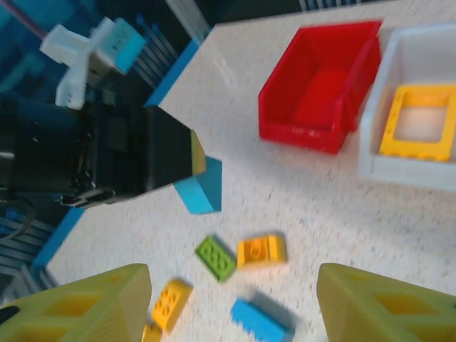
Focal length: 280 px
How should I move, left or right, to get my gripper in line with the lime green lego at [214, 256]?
Left

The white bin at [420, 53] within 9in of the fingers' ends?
No

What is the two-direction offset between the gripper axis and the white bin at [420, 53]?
Right: 23cm, up: 5cm

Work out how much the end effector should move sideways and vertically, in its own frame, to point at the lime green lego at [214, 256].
Left: 2cm, down: 20cm

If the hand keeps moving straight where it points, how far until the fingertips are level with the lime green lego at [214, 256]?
22cm

